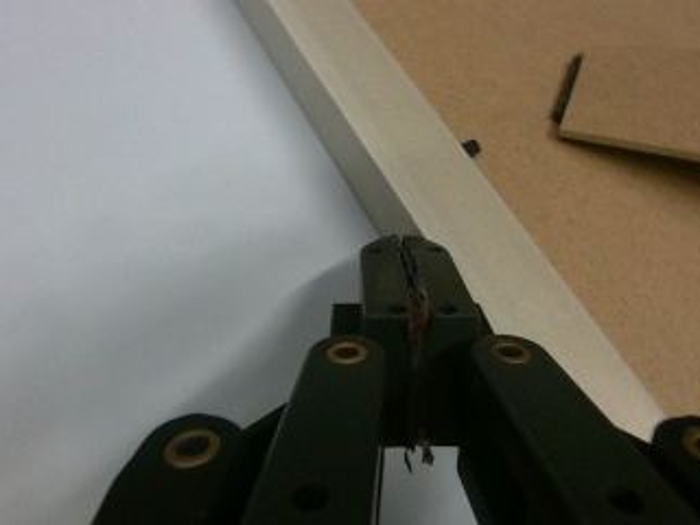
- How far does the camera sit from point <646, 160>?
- 189 mm
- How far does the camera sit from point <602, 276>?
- 162 mm
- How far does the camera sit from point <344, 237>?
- 159 mm
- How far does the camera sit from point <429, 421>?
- 83 mm
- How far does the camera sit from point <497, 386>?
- 65 mm
